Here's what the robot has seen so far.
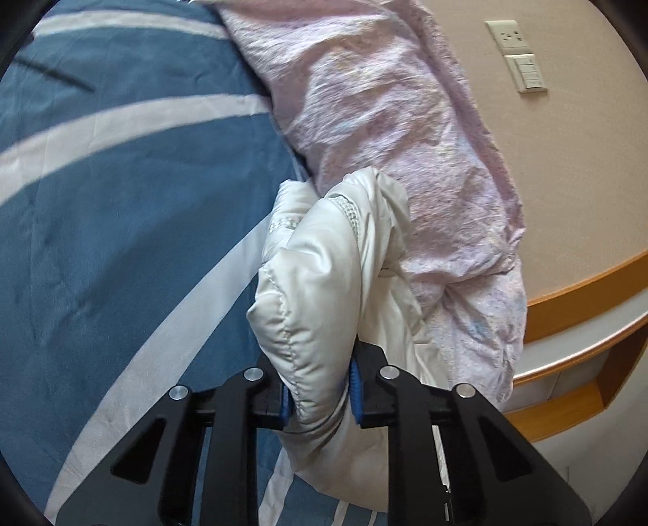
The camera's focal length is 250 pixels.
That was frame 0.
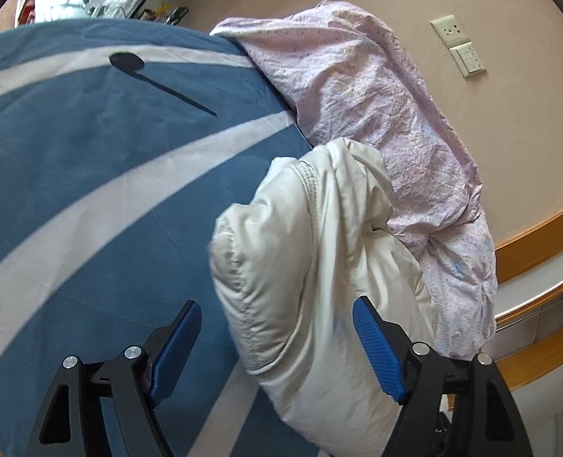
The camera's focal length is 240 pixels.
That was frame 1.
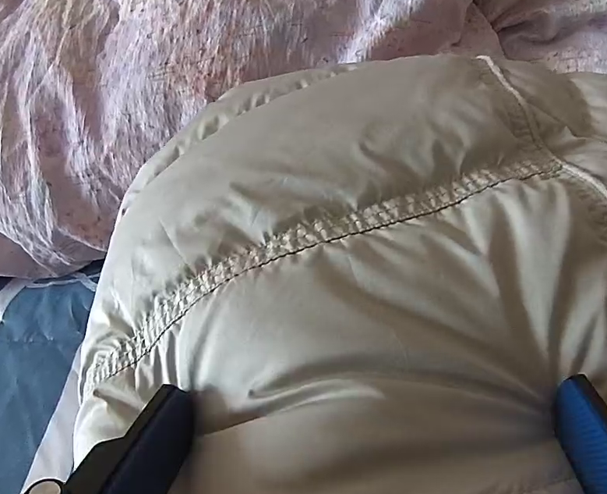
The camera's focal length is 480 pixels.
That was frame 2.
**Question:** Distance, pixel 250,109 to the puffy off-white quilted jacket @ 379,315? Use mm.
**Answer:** 93 millimetres.

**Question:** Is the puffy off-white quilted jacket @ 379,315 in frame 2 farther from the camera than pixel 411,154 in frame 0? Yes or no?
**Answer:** No.

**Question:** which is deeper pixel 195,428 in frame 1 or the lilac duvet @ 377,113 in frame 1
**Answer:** The lilac duvet @ 377,113 in frame 1.

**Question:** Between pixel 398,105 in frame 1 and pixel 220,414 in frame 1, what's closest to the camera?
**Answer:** Pixel 220,414 in frame 1.

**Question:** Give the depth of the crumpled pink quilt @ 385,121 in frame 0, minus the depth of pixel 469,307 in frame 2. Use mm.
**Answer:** 148 millimetres.

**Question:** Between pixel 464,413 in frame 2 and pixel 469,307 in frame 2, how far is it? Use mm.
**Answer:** 26 millimetres.

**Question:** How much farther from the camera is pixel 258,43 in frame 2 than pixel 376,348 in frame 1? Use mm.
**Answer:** 182 millimetres.

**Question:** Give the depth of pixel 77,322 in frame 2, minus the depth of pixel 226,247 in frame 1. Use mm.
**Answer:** 197 millimetres.

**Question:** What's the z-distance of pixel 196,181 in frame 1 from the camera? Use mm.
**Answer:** 170 millimetres.

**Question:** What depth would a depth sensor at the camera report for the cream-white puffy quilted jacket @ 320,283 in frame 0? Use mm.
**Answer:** 87 millimetres.

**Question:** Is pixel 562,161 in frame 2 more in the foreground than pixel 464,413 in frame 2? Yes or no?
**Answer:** No.

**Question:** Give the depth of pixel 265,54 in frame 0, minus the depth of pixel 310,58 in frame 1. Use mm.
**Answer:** -146 millimetres.

